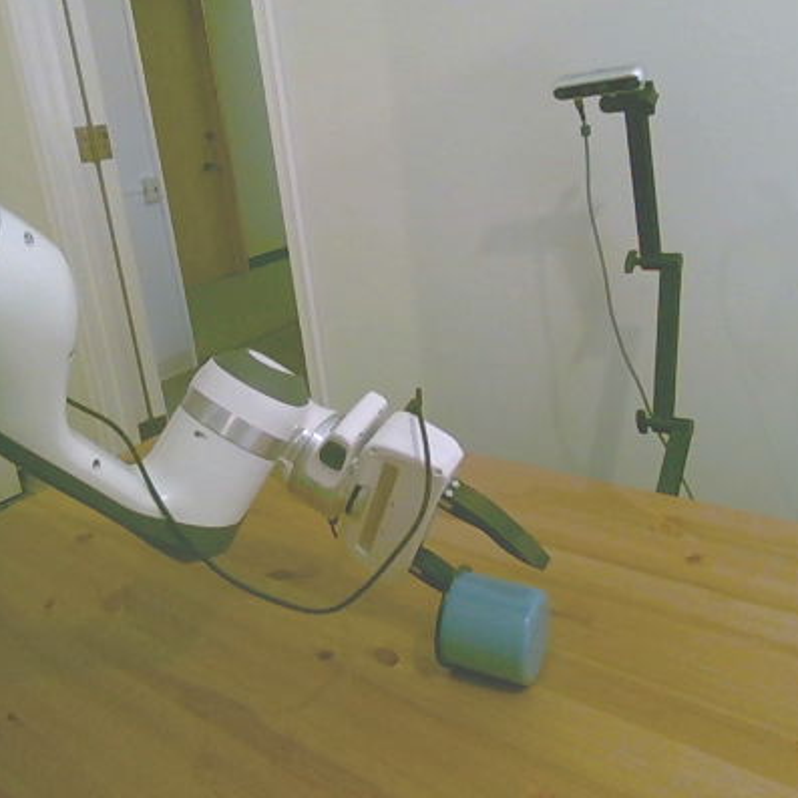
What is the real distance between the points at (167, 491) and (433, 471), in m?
0.21
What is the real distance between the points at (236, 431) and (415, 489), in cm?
15.8
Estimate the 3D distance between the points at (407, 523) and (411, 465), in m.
0.07
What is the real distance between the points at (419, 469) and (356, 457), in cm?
5.6
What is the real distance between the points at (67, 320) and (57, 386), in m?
0.05
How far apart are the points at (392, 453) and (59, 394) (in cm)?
26.2
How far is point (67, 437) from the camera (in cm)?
55.7
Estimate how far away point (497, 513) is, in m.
0.66
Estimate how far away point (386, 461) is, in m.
0.66
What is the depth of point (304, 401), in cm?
67.3
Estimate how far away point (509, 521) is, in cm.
65.4
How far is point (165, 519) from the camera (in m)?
0.61
